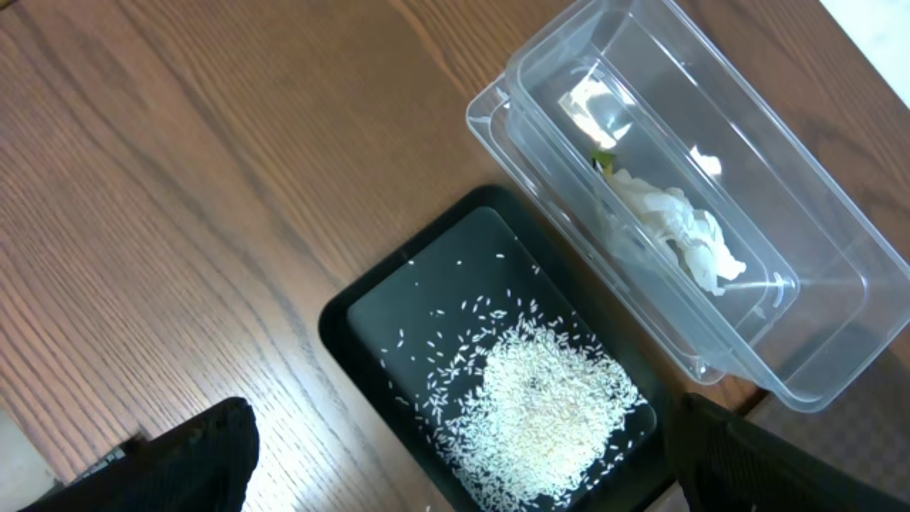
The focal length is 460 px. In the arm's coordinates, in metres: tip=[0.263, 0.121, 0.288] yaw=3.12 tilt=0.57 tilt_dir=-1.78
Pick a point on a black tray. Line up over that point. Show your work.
Black tray: at (481, 253)
Spot straight below the gripper: (413, 334)
Offset right in the picture: about 0.056 m
Offset up in the picture: about 0.069 m
Picture right, in the arm's axes = (cos(yaw), sin(yaw)) = (cos(3.12), sin(3.12)) = (-1.000, 0.022)
Picture up, in the arm's axes = (-sin(yaw), cos(yaw)) = (-0.022, -1.000)
Move = offset right * picture right + offset up * picture up = 0.056 * (-1.000, 0.022) + 0.069 * (-0.022, -1.000) = (-0.058, -0.068) m
Goal = tip + move = (0.263, 0.121) + (-0.058, -0.068) = (0.205, 0.053) m
Length of the move = sqrt((-0.058)^2 + (-0.068)^2) = 0.089 m
Lined up before the move (within 0.02 m)? 0.089 >= 0.02, so no
